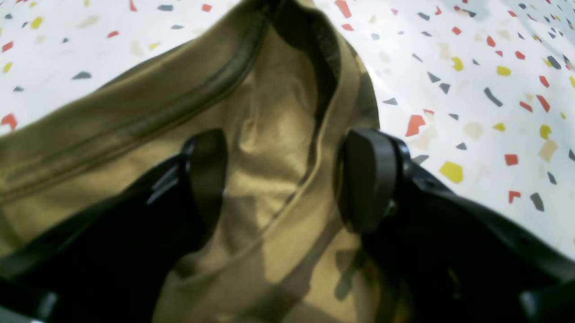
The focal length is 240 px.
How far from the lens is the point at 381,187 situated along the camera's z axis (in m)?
0.078

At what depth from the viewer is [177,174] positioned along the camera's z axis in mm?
78

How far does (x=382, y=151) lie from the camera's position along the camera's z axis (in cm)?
7.9

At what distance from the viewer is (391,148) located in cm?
8.1

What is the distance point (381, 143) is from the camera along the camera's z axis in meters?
0.081
